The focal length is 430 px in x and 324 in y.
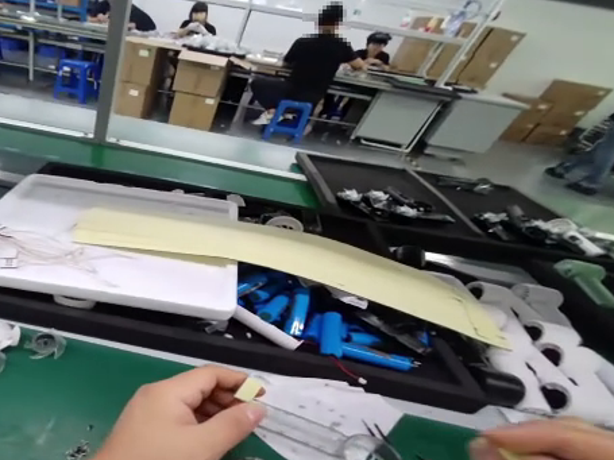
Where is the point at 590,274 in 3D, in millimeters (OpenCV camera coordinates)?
(391, 96, 820)

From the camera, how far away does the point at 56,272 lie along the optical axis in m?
0.332

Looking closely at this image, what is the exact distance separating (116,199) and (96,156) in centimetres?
50.2

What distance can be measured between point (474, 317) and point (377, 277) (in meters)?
0.133

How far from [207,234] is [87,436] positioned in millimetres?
278

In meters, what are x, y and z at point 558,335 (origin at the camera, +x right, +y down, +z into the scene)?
(0.271, 0.167, 0.615)

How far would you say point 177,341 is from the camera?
35.5cm

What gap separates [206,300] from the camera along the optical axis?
14.13 inches

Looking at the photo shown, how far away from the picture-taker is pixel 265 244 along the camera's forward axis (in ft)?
1.546

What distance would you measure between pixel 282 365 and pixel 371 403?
0.089m

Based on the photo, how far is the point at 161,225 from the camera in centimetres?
44.0

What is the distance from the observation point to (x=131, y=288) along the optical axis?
0.346 m

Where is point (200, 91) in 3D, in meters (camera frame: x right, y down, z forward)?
(-0.904, -1.540, 3.653)

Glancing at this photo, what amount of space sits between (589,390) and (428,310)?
0.632ft

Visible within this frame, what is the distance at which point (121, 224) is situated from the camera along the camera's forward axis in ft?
1.386

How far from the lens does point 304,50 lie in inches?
151.92

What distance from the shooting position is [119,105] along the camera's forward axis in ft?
10.832
